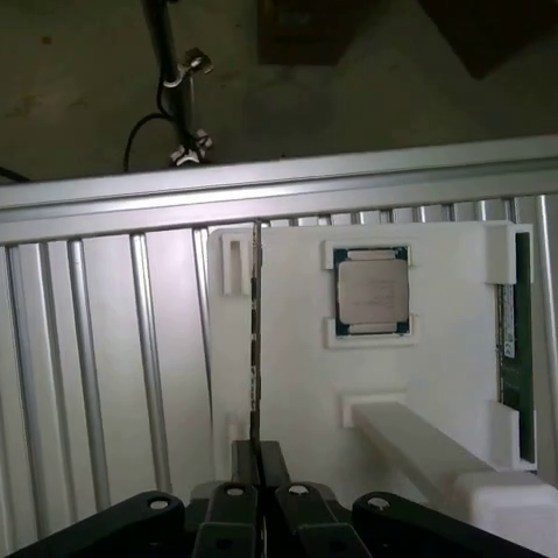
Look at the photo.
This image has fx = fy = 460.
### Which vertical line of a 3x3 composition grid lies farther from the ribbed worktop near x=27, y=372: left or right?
right

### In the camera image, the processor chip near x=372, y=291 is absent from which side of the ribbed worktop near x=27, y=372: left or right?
left

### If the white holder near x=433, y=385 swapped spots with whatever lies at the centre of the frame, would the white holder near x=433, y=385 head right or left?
left

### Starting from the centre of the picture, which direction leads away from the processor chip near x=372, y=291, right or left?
left

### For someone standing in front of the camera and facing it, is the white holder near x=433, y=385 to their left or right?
left

